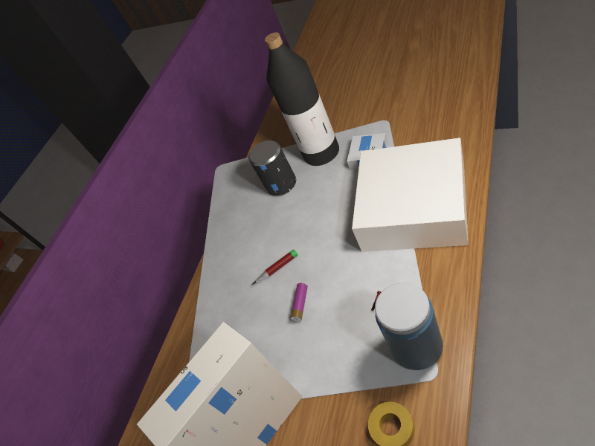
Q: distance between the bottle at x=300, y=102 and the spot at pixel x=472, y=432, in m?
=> 1.147 m
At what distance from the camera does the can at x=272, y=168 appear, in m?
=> 1.055 m
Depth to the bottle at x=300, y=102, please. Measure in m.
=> 1.005 m
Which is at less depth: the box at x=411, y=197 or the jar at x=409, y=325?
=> the jar
